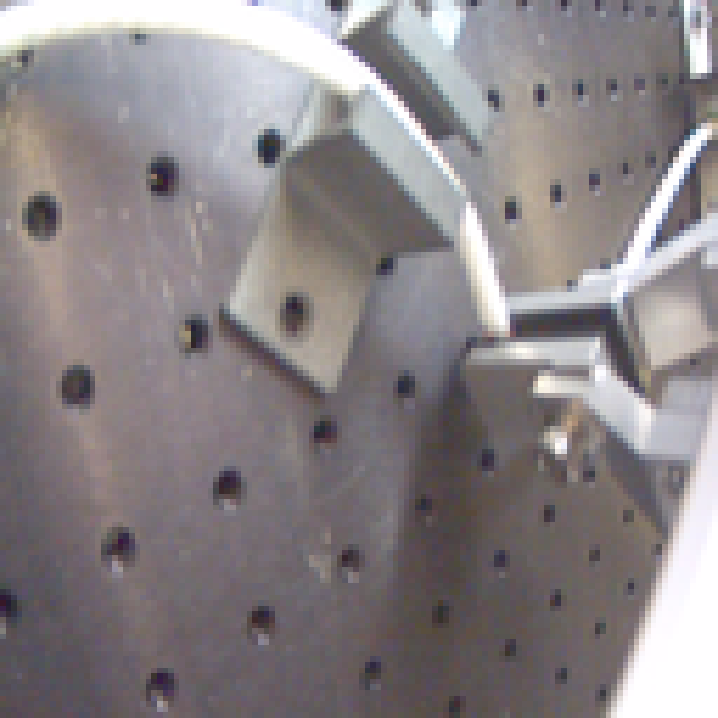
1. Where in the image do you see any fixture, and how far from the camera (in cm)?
(339,227), 13.2 centimetres
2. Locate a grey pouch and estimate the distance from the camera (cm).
Not in this picture
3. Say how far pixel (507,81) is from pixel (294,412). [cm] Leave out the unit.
10.3
